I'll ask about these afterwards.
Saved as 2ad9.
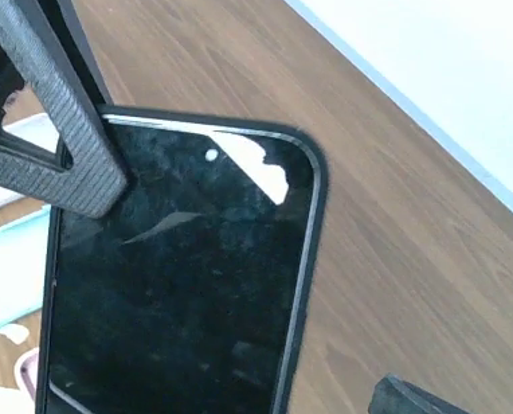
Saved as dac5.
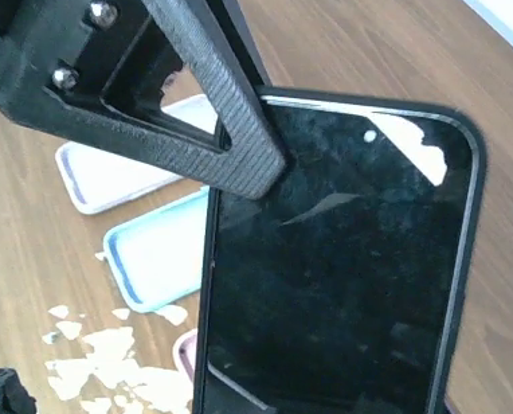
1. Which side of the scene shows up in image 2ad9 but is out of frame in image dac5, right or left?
Right
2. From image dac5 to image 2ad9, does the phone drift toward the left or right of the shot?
Left
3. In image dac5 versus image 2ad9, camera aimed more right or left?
Left
